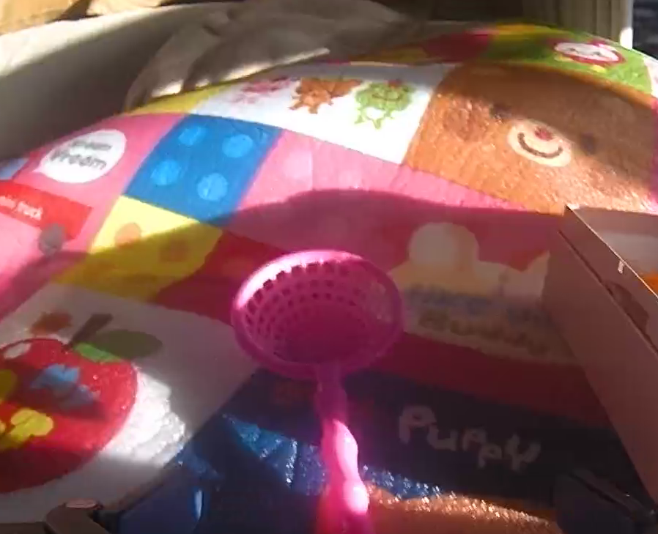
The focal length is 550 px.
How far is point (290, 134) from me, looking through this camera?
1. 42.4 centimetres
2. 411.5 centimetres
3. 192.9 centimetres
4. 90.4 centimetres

1

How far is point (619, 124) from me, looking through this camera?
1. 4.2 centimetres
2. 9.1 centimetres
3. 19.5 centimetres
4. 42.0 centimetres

4

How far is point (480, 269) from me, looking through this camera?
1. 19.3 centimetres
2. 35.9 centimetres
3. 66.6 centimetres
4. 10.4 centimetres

2

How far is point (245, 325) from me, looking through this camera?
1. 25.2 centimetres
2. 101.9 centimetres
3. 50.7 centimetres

1

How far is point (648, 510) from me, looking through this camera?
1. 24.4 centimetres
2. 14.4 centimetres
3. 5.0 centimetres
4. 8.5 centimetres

4

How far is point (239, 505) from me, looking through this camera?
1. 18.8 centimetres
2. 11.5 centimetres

1

